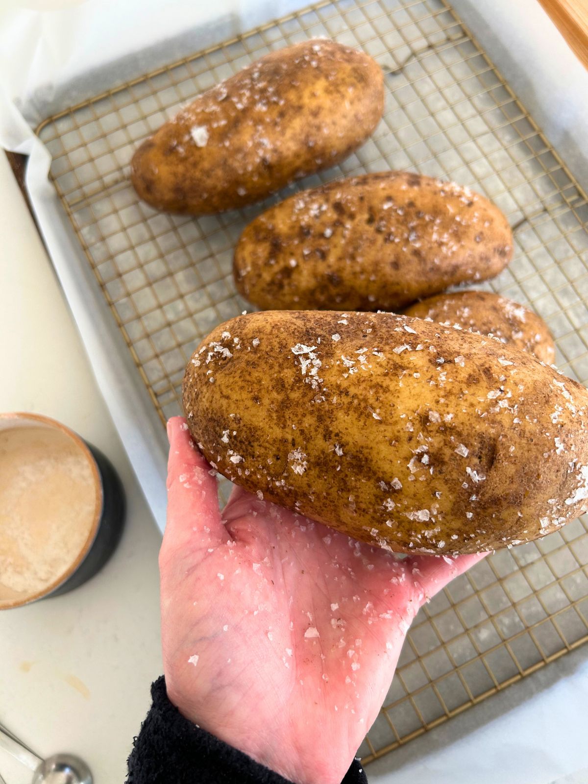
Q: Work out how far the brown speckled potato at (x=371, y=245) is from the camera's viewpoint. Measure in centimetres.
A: approx. 33.1 cm
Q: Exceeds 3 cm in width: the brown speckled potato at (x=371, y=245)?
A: yes
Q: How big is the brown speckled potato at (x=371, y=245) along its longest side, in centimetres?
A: approx. 13.0 cm
